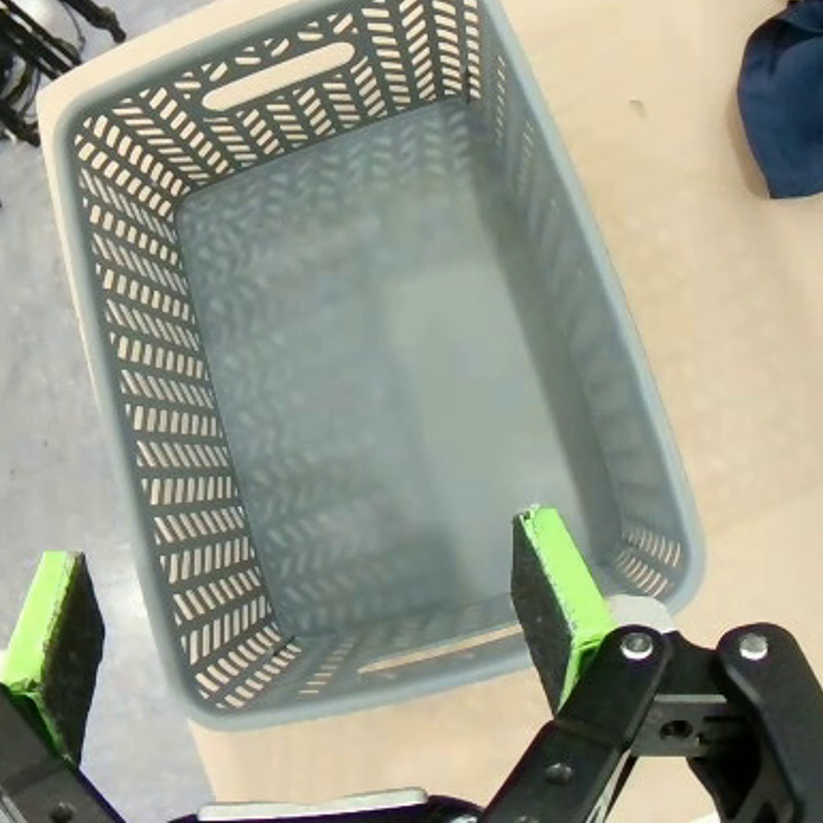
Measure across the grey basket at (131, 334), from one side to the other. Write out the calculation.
Real size ≈ 21.9 cm
Edge pixels: (120, 441), (606, 264)
Size in pixels = √((606 − 120)² + (441 − 264)²) = 517 px
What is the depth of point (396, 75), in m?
0.41
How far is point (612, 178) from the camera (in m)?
0.42
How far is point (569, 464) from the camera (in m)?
0.39
